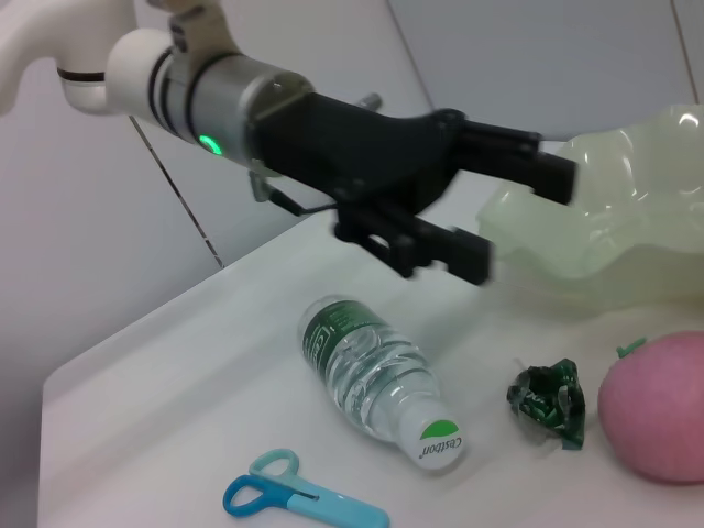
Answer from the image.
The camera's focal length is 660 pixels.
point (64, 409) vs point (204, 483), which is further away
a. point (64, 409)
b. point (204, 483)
a. point (64, 409)
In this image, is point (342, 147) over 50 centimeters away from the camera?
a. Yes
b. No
b. No
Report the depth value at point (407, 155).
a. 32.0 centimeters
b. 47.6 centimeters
a. 32.0 centimeters
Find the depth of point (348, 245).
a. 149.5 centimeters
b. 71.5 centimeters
b. 71.5 centimeters
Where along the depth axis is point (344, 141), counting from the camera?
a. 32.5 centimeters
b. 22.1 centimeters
a. 32.5 centimeters
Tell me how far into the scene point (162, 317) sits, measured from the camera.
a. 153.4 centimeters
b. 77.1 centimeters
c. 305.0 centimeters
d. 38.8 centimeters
b. 77.1 centimeters
